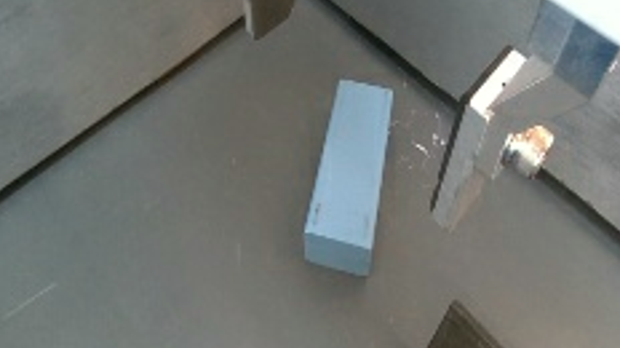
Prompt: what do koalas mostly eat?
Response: koalas mostly eat eucalyptus leaves.

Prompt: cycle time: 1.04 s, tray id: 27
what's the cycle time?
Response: the cycle time is 1.04 s.

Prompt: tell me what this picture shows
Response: a long blue block lies on a scuffed grey surface between grey panels, with parts of a gripper at the edges.

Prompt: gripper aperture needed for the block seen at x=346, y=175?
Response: 0.039 meters

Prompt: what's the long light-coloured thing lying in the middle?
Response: a blue block

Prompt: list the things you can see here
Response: blue block, gripper parts, grey surface, grey panels

